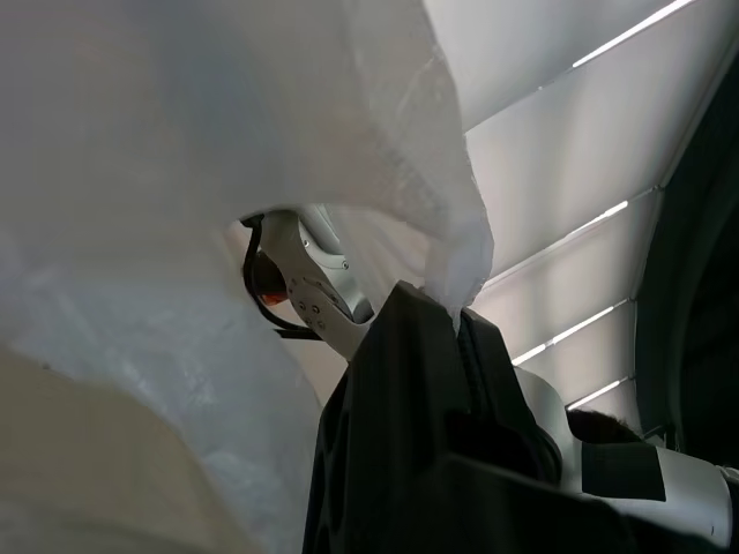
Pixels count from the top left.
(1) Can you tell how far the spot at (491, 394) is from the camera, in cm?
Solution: About 6.9 cm from the camera.
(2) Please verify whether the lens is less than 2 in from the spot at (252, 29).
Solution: no
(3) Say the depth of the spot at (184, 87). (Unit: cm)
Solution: Its depth is about 13.0 cm.
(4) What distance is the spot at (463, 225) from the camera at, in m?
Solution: About 0.091 m.
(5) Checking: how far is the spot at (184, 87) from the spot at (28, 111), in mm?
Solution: It's about 42 mm.
